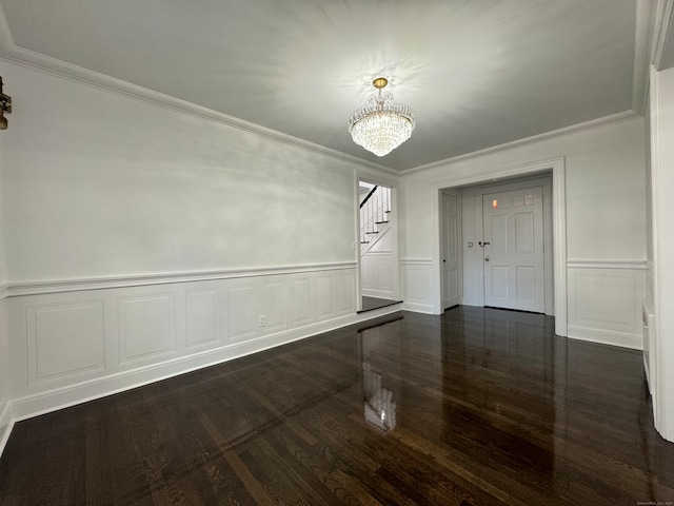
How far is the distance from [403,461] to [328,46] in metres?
2.81

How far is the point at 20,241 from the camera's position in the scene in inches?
81.1

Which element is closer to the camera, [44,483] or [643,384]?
[44,483]

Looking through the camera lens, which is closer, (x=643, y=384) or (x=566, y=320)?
(x=643, y=384)

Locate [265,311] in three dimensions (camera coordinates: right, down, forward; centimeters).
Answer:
(-90, 74, 347)

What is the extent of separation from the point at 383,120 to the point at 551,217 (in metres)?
4.08

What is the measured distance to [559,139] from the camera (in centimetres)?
370

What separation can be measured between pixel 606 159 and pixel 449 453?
3974 mm

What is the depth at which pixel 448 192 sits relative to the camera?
5492mm

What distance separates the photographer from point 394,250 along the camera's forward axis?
5.46m

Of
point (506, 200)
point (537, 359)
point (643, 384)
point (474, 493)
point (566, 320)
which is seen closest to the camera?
point (474, 493)

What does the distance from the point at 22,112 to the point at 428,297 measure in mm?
5447

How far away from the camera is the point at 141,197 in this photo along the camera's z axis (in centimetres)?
257

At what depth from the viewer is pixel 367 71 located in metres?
2.32

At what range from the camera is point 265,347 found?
11.3 feet

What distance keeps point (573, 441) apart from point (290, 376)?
215 centimetres

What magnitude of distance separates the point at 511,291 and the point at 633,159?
2695 mm

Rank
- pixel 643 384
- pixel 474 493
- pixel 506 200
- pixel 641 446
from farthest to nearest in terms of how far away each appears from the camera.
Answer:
1. pixel 506 200
2. pixel 643 384
3. pixel 641 446
4. pixel 474 493

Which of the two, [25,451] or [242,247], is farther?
[242,247]

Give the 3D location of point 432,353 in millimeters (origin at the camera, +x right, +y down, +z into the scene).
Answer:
(1108, 1169, 3174)

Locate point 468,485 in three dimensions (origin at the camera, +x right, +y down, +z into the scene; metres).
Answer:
(0.67, 1.19, 1.40)

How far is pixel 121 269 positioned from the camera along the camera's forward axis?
246 centimetres

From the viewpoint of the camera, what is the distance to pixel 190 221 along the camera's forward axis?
2.88 m
